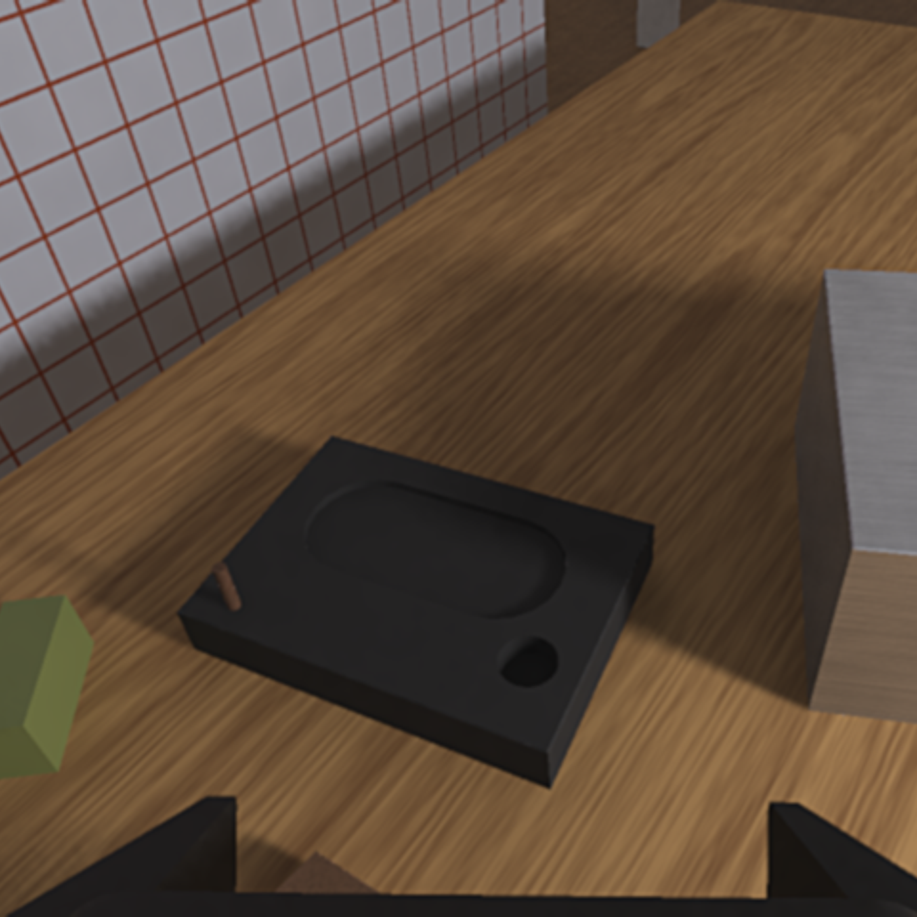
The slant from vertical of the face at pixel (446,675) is 90 deg.
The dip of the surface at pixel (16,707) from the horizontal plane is 1 deg.
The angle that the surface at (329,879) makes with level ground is 31 deg.
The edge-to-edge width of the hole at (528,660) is 20 mm.
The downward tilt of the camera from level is 42 deg.
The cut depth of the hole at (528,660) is 10 mm.
